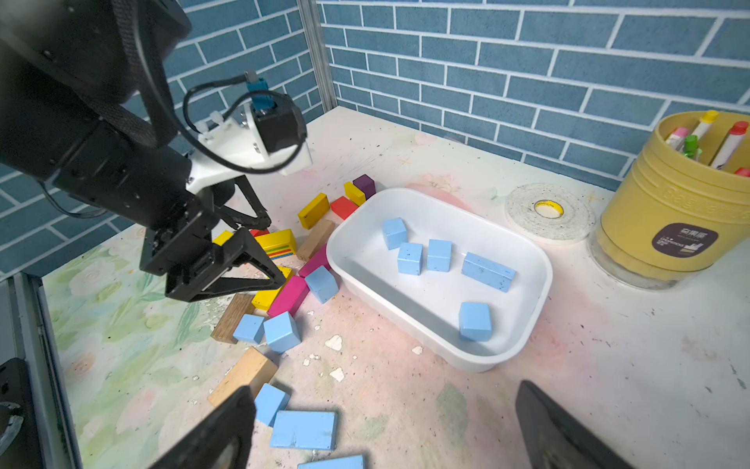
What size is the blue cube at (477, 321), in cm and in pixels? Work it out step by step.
Real span ≈ 3.4 cm
Edge pixels: (459, 321), (491, 321)
Apparent span = 491 − 459 = 32 px
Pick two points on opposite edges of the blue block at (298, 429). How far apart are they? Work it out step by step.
Real span ≈ 6.3 cm
Edge pixels: (273, 428), (335, 431)
Apparent span = √((335 − 273)² + (431 − 428)²) = 62 px
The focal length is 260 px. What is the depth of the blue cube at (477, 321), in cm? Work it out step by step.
Depth = focal length × real span / apparent span = 260 × 3.4 / 32 = 27.6 cm
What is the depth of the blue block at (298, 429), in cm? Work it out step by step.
Depth = focal length × real span / apparent span = 260 × 6.3 / 62 = 26.4 cm
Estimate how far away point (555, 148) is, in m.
0.483
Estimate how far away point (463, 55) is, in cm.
49.1
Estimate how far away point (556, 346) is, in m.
0.296
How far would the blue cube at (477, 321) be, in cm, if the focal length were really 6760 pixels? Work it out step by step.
Depth = focal length × real span / apparent span = 6760 × 3.4 / 32 = 718.2 cm
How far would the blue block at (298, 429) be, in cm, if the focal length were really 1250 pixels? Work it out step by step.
Depth = focal length × real span / apparent span = 1250 × 6.3 / 62 = 127.0 cm
